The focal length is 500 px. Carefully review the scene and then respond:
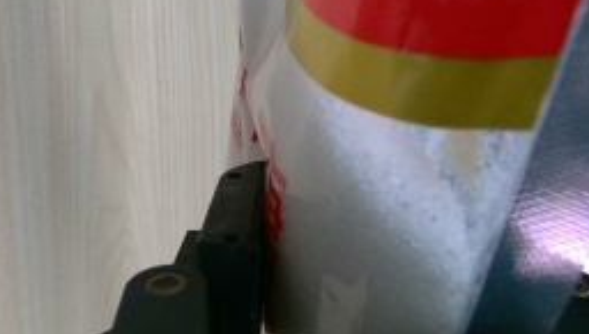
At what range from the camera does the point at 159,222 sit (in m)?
0.306

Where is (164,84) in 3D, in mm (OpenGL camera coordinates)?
(-79, 50, -304)

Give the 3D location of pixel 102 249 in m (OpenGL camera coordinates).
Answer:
(-0.100, -0.043, -0.261)

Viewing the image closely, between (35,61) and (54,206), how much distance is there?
6.5 cm

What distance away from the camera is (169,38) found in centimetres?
30.5

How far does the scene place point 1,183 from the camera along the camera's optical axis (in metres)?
0.203

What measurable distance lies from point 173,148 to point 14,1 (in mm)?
131

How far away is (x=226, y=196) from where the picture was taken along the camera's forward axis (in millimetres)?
92

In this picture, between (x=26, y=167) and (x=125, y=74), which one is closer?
(x=26, y=167)

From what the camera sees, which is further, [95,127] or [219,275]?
[95,127]

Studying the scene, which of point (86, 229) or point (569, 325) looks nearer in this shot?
point (569, 325)

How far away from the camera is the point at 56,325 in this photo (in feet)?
0.766

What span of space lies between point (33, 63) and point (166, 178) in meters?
0.114

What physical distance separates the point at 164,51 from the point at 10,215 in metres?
0.137

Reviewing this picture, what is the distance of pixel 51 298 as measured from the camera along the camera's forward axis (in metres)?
0.231

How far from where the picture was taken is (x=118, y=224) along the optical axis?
271 millimetres

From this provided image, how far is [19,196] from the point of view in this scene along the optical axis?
0.212m

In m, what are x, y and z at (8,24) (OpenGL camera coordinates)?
(-0.116, 0.058, -0.203)

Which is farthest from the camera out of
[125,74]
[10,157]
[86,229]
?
[125,74]

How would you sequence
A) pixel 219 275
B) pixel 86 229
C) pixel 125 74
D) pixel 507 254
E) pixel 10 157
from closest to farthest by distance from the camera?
pixel 507 254
pixel 219 275
pixel 10 157
pixel 86 229
pixel 125 74

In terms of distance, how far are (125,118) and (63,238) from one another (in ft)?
0.238

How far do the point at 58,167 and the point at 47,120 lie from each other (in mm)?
22

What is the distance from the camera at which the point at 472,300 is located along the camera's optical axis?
0.059 metres
